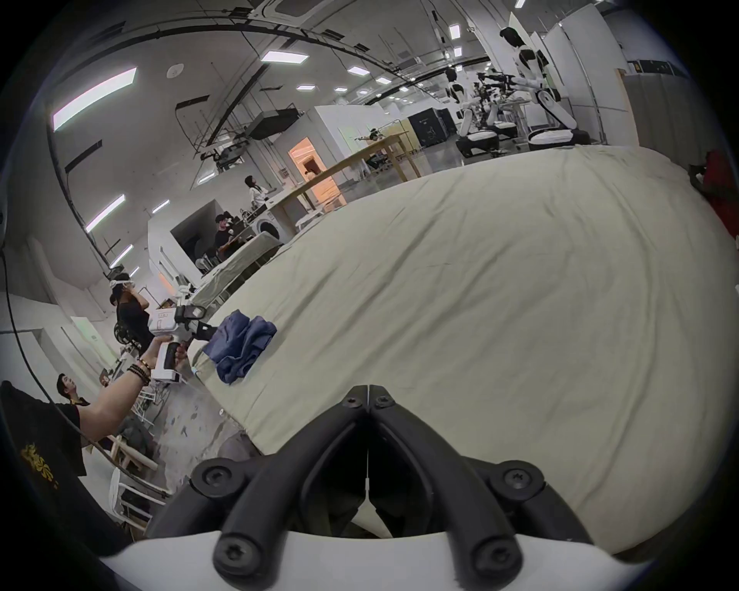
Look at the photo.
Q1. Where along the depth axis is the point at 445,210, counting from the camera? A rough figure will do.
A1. Around 0.5 meters.

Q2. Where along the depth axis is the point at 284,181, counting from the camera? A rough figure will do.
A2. Around 6.7 meters.

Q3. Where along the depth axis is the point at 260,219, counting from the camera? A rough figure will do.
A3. Around 2.6 meters.

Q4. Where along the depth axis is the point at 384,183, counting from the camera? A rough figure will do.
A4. Around 4.5 meters.

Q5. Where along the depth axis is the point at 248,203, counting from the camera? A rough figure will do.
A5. Around 6.2 meters.

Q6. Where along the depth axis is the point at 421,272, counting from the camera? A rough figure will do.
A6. Around 0.3 meters.

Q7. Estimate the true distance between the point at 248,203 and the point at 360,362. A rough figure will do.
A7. Around 7.9 meters.

